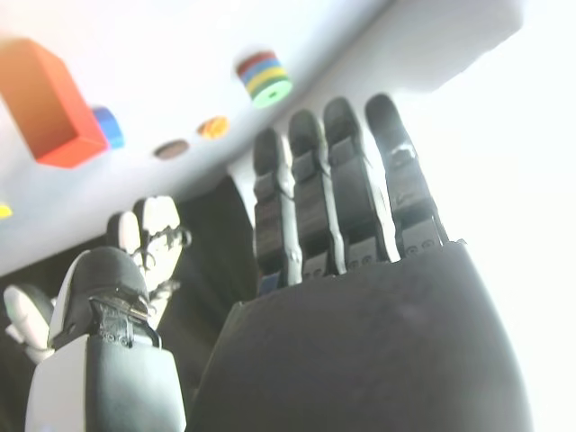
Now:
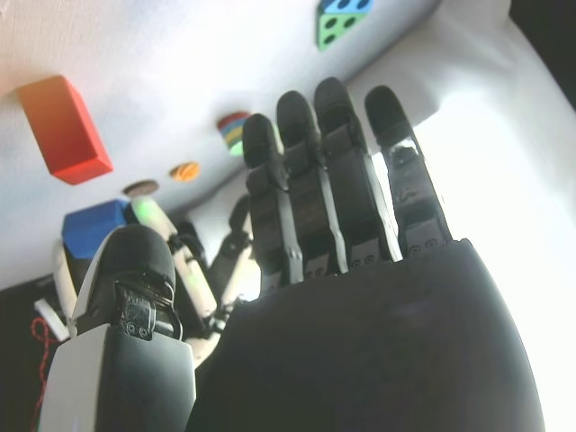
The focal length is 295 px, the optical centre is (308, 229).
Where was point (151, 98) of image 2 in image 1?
[148, 50]
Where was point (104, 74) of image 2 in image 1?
[81, 28]
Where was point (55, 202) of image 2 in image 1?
[87, 172]
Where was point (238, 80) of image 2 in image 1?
[249, 12]
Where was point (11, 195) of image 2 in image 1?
[39, 170]
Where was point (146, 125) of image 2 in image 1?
[153, 82]
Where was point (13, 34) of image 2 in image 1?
out of view
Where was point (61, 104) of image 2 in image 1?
[34, 76]
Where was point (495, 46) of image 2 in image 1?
out of view
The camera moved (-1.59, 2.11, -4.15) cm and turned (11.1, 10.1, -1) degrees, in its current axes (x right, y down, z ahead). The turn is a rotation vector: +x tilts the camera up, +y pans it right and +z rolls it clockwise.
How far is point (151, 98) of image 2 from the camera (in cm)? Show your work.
In image 1: (148, 50)
Lens distortion: small
Without the rotation = (148, 50) rotated by (-11.1, -10.1, 1) degrees = (96, 103)
Disparity in x = 96 - 151 = -55 px
Pixels from centre = 96 - 308 = -212 px
Depth = (focal length · move right - pixels from centre · move ahead) / disparity = (295 · (-1.59) - (-212) · (-4.15)) / (-55) = (-469.05 - 879.8) / (-55) = -1348.85 / (-55) = 24.5 cm
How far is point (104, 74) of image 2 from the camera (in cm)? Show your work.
In image 1: (81, 28)
Lens distortion: small
Without the rotation = (81, 28) rotated by (-11.1, -10.1, 1) degrees = (23, 75)
Disparity in x = 23 - 104 = -81 px
Pixels from centre = 23 - 308 = -285 px
Depth = (focal length · move right - pixels from centre · move ahead) / disparity = (295 · (-1.59) - (-285) · (-4.15)) / (-81) = (-469.05 - 1182.75) / (-81) = -1651.8 / (-81) = 20.4 cm
